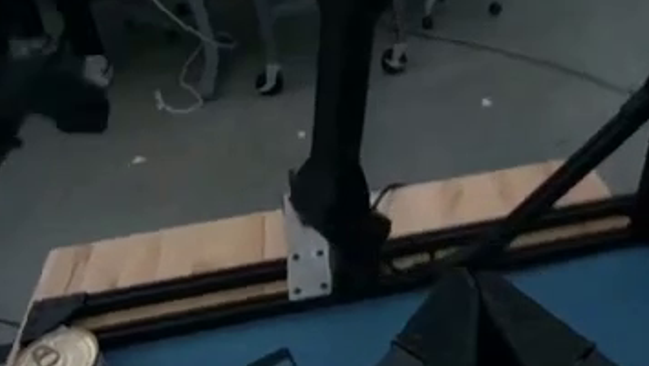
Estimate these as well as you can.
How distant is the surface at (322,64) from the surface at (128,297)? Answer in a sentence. I'd say 14.7 in.
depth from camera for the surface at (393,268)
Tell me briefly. About 27.6 in.
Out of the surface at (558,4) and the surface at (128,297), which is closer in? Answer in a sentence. The closer one is the surface at (128,297).
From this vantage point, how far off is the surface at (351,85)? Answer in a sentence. It's roughly 22.1 in from the lens.
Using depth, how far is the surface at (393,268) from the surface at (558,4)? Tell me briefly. 110.9 in
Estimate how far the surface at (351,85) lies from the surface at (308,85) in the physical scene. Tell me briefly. Roughly 87.2 in in a straight line.
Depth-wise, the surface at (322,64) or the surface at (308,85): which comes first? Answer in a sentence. It looks like the surface at (322,64) is nearer.
